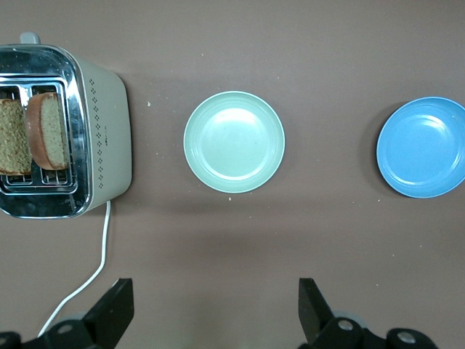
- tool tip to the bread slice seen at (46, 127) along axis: 21 centimeters
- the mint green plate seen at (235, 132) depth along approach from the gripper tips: 41 centimeters
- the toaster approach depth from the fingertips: 24 centimeters
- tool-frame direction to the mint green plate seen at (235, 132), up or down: up
